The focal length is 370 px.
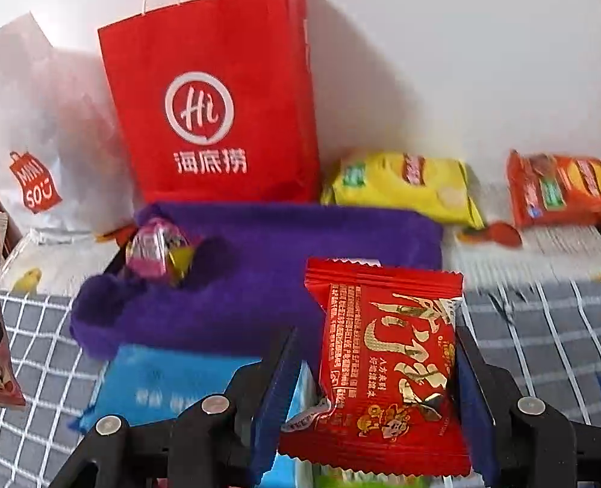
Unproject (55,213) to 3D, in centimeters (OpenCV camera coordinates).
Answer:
(-35.4, -4.0, 44.3)

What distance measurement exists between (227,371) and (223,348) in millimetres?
84

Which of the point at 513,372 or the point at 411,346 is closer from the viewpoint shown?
the point at 411,346

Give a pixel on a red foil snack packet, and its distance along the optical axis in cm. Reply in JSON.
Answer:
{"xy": [390, 372], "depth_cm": 9.2}

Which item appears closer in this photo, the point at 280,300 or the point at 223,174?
the point at 280,300

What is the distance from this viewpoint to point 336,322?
0.103 m

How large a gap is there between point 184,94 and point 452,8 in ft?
1.043

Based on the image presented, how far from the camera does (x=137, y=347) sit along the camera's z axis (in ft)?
0.851

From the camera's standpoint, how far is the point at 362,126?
46.7 centimetres

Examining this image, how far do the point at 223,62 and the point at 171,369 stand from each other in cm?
27.9

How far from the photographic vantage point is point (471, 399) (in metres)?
0.077

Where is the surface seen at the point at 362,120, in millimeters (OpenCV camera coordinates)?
(78, -162, 461)

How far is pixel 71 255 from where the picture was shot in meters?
0.458

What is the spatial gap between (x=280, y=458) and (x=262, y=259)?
238 mm

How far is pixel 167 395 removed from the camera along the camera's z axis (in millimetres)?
223

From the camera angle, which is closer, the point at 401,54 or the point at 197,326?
the point at 197,326

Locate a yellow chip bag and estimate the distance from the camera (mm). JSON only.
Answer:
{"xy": [402, 185], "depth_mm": 418}

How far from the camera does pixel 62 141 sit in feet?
1.249

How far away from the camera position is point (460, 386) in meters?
0.086
